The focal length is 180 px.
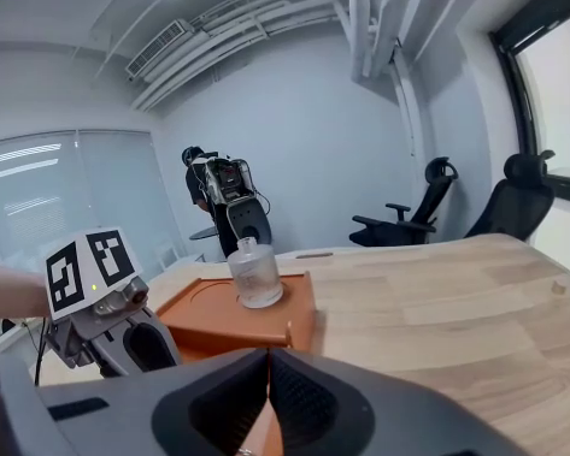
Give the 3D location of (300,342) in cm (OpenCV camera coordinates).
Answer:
(2.1, 13.5, 18.9)

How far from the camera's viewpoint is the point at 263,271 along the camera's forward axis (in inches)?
9.09

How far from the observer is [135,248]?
181.4cm

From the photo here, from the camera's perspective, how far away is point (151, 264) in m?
1.980

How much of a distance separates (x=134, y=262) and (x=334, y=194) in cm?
204.7

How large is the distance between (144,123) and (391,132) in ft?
10.200

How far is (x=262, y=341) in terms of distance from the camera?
0.176 meters

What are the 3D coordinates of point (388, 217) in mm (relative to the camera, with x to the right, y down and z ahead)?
(1144, -144, 1914)

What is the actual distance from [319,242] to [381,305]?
196.4cm

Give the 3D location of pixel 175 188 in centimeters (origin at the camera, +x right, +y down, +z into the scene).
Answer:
(-162.4, -64.6, 246.9)

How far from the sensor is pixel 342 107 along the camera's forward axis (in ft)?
5.818

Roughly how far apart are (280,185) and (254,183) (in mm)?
327

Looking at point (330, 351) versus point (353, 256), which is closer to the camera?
point (330, 351)

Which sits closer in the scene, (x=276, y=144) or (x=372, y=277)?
(x=372, y=277)

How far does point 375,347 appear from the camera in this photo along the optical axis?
20.2 cm

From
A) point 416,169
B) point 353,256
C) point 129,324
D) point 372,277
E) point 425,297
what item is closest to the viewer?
point 129,324

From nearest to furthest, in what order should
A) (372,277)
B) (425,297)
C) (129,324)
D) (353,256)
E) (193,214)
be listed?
(129,324) < (425,297) < (372,277) < (353,256) < (193,214)

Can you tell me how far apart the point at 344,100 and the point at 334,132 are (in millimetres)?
369

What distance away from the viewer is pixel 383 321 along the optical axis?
24.4 centimetres

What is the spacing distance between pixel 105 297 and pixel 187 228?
2.806 m

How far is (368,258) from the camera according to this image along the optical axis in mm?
478

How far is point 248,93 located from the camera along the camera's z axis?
198.2 cm

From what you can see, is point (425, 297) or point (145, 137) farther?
point (145, 137)
